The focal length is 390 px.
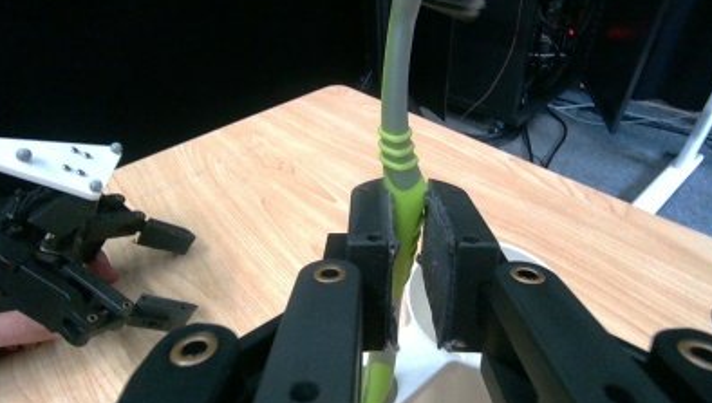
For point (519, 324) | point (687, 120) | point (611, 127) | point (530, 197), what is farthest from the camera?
point (687, 120)

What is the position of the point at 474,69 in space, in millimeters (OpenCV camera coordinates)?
(475, -529, 1553)

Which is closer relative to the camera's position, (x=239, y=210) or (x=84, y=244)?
(x=84, y=244)

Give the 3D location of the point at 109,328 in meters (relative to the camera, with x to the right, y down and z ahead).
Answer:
(-0.154, 0.079, 0.249)

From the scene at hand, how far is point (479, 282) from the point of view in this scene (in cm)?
7.6

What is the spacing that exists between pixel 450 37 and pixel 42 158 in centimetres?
153.9

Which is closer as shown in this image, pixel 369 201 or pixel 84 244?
pixel 369 201

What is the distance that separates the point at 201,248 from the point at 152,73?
2.419 feet

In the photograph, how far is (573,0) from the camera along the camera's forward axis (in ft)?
5.348

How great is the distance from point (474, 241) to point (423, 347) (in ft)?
0.329

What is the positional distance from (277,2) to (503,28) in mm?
802

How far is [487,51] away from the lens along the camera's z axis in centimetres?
147.5

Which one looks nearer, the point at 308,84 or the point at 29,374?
the point at 29,374

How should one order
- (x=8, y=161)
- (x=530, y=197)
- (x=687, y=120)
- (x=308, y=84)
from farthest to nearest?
1. (x=687, y=120)
2. (x=308, y=84)
3. (x=530, y=197)
4. (x=8, y=161)

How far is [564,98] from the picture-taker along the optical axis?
1877mm

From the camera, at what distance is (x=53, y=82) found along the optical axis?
2.590ft

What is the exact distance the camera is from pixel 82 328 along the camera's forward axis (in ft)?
0.760

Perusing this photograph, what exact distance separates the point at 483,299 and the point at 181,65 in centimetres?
106.1

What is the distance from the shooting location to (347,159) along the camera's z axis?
1.513 feet

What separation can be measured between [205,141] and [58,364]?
30.4cm

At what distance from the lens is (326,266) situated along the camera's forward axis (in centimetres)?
7.3

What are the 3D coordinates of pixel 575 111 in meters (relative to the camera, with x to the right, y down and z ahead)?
(1.024, -0.422, 1.792)

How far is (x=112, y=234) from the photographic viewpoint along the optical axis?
0.307m
